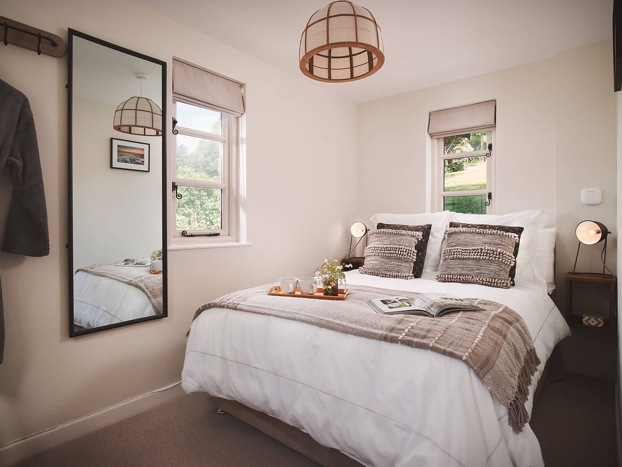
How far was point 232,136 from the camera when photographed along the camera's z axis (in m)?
3.01

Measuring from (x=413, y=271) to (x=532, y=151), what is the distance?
4.80ft

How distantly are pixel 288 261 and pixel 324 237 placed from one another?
58 cm

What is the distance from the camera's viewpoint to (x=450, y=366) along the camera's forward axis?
1278 mm

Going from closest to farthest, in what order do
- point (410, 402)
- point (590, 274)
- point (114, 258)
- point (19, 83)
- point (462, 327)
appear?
point (410, 402)
point (462, 327)
point (19, 83)
point (114, 258)
point (590, 274)

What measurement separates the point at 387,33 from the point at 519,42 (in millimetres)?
1025

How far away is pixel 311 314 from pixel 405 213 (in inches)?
92.9

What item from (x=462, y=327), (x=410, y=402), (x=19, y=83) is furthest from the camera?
(x=19, y=83)

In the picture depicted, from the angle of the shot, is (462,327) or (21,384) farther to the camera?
(21,384)

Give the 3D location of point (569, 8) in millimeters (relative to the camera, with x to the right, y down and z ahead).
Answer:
(1632, -1425, 2333)

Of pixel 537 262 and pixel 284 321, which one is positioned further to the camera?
pixel 537 262

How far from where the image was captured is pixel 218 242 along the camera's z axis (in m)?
2.90

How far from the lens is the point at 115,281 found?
2164mm

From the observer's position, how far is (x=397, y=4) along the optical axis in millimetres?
2280

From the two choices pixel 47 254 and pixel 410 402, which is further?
pixel 47 254

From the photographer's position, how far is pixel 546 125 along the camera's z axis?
3023mm

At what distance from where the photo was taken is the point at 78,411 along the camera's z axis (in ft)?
6.65

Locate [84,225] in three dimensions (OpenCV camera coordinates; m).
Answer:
(-1.26, -0.04, 2.03)

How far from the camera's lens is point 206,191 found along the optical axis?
2.86 meters

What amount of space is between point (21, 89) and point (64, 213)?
640 millimetres

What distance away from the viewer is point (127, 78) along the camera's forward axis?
2.21 m

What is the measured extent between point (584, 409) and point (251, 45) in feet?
11.0

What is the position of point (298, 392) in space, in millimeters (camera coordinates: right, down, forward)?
(-55, 676, 1561)
